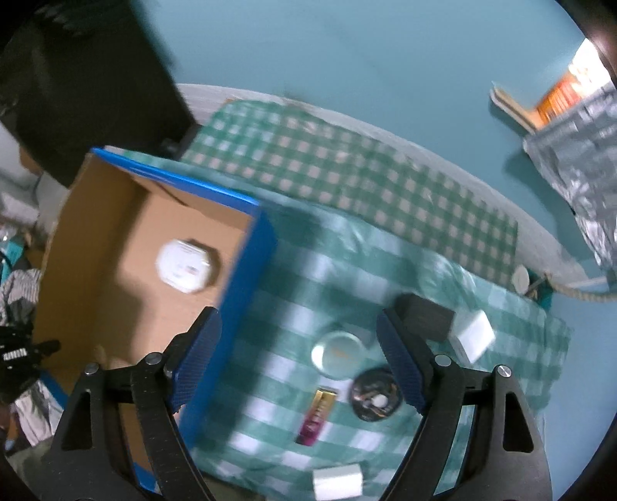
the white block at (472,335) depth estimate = 8.2 in
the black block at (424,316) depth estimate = 8.0 in
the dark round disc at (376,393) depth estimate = 8.0 in
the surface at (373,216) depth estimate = 23.9 in
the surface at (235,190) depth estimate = 10.8 in
